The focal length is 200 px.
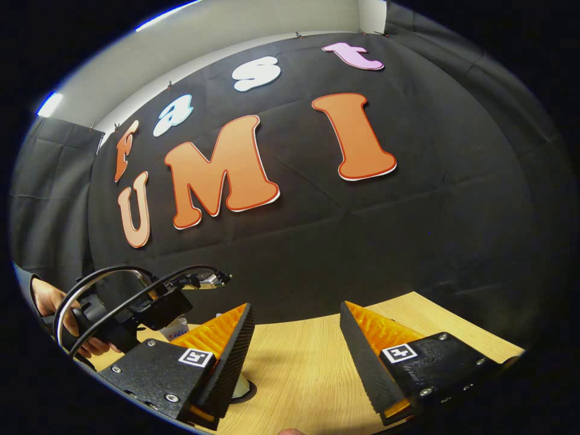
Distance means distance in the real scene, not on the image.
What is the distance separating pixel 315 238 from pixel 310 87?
0.495 m

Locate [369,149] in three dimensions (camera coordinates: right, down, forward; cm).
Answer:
(19.4, -19.4, 44.0)

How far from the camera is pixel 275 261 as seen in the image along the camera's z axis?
508mm

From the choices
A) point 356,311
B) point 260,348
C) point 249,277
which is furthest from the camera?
point 249,277

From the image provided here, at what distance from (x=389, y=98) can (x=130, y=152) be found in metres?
1.078

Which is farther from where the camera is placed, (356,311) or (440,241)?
(440,241)

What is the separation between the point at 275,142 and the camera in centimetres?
49.9

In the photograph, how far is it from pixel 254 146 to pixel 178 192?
30.3 centimetres

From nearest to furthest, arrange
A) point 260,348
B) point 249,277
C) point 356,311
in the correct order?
point 356,311, point 260,348, point 249,277

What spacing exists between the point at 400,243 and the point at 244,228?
409 mm

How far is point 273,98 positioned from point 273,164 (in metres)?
0.251

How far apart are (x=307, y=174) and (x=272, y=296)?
0.380 metres

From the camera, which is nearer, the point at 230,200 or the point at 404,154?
the point at 404,154

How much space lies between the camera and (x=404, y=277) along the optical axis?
0.451 meters

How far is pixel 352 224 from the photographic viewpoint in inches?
18.37

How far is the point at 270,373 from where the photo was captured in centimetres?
28.5

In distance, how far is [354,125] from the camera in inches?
17.52

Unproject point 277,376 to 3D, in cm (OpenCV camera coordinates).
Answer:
(-2.3, 35.3, 26.9)

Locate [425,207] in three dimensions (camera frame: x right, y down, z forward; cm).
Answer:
(34.2, -3.8, 42.3)

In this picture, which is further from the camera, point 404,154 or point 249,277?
point 249,277

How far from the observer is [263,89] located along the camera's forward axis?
1.664 ft

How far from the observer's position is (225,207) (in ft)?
1.757

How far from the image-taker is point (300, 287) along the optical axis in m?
0.498
